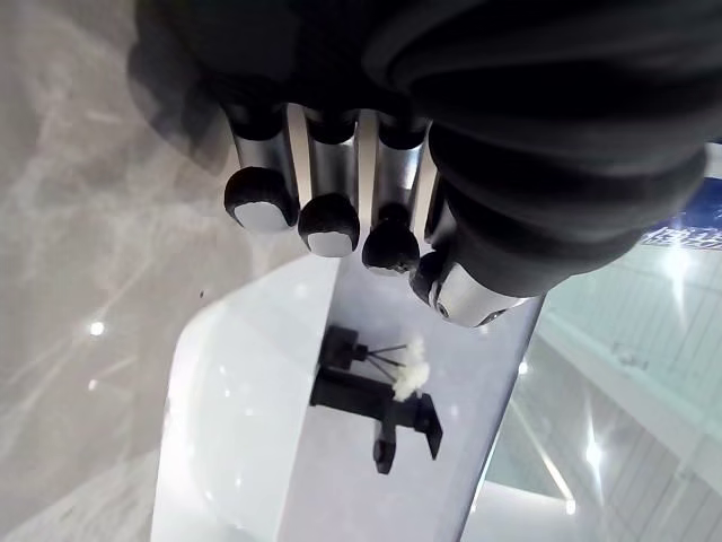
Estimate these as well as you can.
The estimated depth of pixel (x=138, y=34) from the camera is 0.073 m.
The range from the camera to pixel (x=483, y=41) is 0.046 m.
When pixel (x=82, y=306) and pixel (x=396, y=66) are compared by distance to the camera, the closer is pixel (x=396, y=66).
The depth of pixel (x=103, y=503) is 0.096 m.
